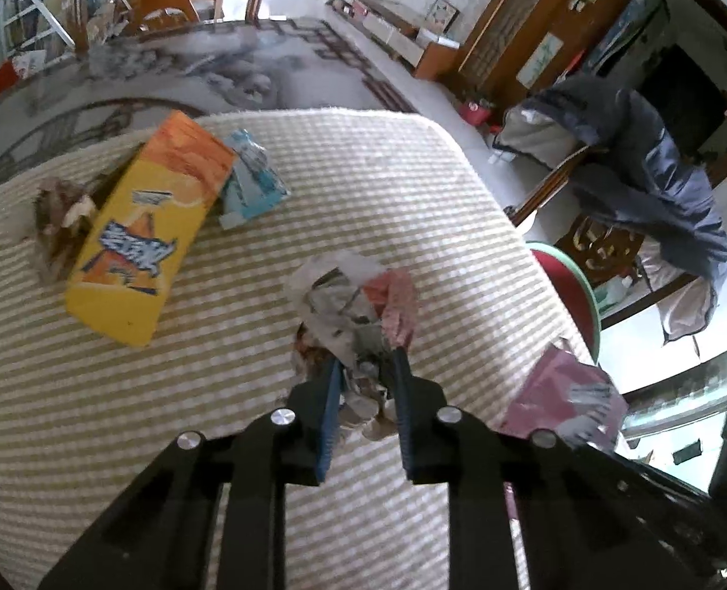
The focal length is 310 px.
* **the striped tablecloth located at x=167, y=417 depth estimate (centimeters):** 14.3
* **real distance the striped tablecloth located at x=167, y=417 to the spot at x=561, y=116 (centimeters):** 72.8
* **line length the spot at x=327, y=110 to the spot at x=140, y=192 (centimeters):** 23.2
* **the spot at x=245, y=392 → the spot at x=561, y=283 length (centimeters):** 52.5
